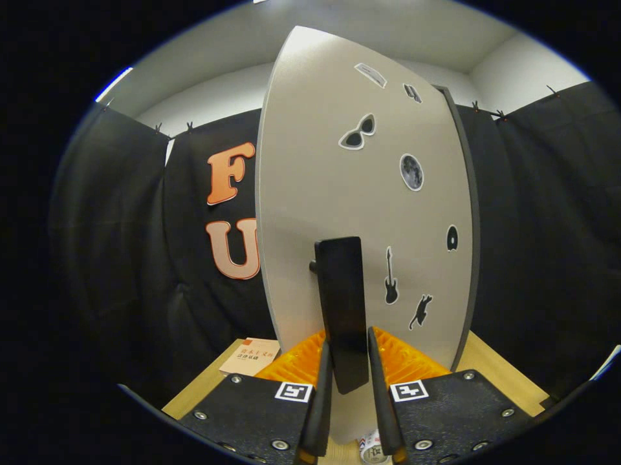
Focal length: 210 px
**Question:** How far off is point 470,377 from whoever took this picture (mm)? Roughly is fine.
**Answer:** Close to 48 millimetres.

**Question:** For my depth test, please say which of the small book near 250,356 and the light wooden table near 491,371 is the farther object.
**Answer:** The small book is farther.

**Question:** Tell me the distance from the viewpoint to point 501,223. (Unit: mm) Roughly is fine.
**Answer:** Roughly 715 millimetres.

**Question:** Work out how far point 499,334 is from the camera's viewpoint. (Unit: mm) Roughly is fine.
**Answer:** The camera is 683 millimetres from point 499,334.

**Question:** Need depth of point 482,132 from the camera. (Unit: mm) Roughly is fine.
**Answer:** About 724 millimetres from the camera.

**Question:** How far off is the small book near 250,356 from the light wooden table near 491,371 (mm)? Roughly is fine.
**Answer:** Roughly 808 millimetres.

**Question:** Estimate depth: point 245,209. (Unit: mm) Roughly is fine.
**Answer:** The depth is 871 millimetres.

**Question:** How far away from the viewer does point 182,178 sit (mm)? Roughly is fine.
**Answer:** 971 millimetres from the camera.

